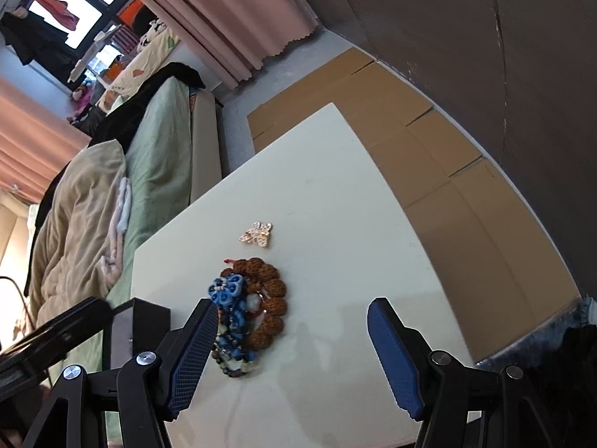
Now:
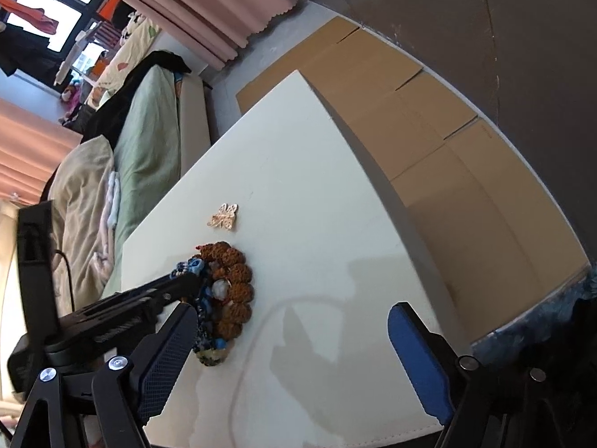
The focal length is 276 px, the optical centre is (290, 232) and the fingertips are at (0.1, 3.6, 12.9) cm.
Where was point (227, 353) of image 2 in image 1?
[256, 364]
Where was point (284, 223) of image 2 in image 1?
[321, 245]
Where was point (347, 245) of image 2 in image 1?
[380, 269]
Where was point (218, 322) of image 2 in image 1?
[250, 334]
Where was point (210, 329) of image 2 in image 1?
[242, 339]
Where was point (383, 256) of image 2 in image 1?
[413, 281]
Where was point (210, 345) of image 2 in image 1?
[242, 357]
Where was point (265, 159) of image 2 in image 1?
[301, 184]
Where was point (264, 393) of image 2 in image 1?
[285, 404]
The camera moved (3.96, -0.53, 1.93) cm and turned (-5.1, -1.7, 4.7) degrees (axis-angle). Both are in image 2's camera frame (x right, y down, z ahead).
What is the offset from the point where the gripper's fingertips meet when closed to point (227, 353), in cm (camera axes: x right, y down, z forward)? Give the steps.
Match in image 1: (256, 364)
Lens distortion: significant, but it mostly cancels in the depth
With the camera's turn undone = (256, 364) rotated by (5.1, 1.7, -4.7) degrees = (275, 337)
Shift in x = 275 - 227 = 48 px
Pixels from centre = 275 - 290 = -15 px
Depth = (focal length * move right - pixels from centre * move ahead) / shift = (276 * 3.96 - (-15) * 1.93) / 48 = (1092.96 - (-28.95)) / 48 = 1121.91 / 48 = 23.4 cm
Right of the camera ≈ -5.9 cm
Down from the camera ≈ 11.1 cm
Offset = (right, down, depth) - fingertips = (-5.9, 11.1, 23.4) - (0.1, 3.6, 12.9) = (-6.0, 7.5, 10.5) cm
If I closed now, would that point be between the fingertips? no
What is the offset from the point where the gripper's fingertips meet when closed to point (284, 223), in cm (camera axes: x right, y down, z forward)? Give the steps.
Match in image 1: (321, 245)
Lens distortion: small
With the camera's turn undone = (321, 245) rotated by (5.1, 1.7, -4.7) degrees = (329, 218)
Shift in x = 329 - 284 = 45 px
Pixels from centre = 329 - 290 = 39 px
Depth = (focal length * move right - pixels from centre * move ahead) / shift = (276 * 3.96 - 39 * 1.93) / 45 = (1092.96 - 75.27) / 45 = 1017.69 / 45 = 22.6 cm
Right of the camera = (x - centre x) * depth / focal length = (284 - 290) * 22.6 / 276 = -0.5 cm
Down from the camera = (y - centre y) * depth / focal length = (223 - 232) * 22.6 / 276 = -0.7 cm
Offset = (right, down, depth) - fingertips = (-0.5, -0.7, 22.6) - (0.1, 3.6, 12.9) = (-0.6, -4.3, 9.7) cm
If I closed now, would that point be between the fingertips? no
